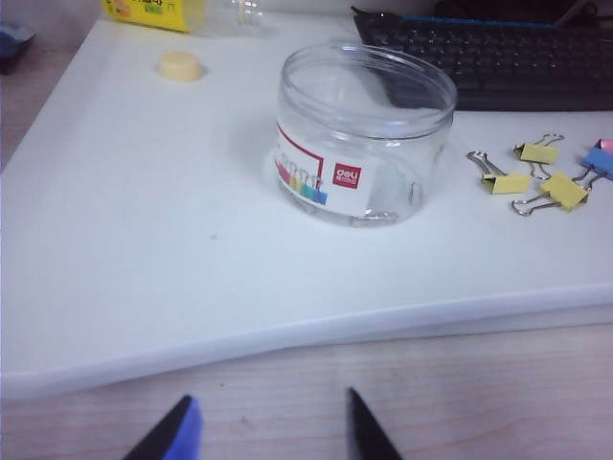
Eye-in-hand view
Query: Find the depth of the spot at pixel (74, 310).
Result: 186 millimetres
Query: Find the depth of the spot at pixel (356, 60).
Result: 273 millimetres
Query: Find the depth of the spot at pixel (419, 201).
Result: 260 millimetres
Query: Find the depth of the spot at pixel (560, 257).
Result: 246 millimetres
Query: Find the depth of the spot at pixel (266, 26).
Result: 476 millimetres
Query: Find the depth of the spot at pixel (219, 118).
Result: 319 millimetres
